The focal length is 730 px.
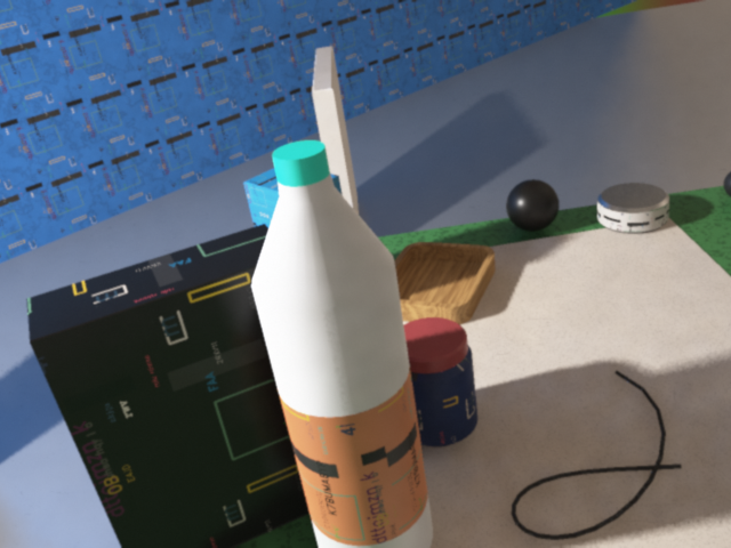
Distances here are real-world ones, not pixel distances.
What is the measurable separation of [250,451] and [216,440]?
0.030 metres

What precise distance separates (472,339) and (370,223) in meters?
1.878

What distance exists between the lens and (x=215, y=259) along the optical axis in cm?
49.9

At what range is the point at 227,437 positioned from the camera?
526mm

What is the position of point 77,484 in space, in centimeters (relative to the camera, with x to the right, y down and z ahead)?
(-64.9, 47.4, 165.2)

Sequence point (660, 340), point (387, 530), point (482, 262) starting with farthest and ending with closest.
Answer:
point (482, 262) → point (660, 340) → point (387, 530)

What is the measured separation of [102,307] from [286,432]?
0.166 m

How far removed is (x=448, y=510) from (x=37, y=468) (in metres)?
1.445

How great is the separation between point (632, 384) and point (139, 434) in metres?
0.429

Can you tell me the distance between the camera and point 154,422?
49.7cm

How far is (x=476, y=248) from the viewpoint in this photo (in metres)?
0.886

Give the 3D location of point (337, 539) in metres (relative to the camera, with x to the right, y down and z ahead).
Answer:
(-0.019, 0.183, 0.508)

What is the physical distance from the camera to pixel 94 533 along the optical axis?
1.515 metres

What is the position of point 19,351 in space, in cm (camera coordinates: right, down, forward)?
(-103.6, 23.1, 220.1)

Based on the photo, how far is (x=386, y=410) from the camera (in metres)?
0.457

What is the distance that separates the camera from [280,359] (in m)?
0.443

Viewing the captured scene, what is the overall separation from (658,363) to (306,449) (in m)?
0.379

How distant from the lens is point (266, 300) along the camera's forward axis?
1.391 ft

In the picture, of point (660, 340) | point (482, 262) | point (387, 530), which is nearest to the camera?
point (387, 530)

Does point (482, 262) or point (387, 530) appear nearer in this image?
point (387, 530)

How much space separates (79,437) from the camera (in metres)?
0.478

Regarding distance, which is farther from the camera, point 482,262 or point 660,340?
point 482,262
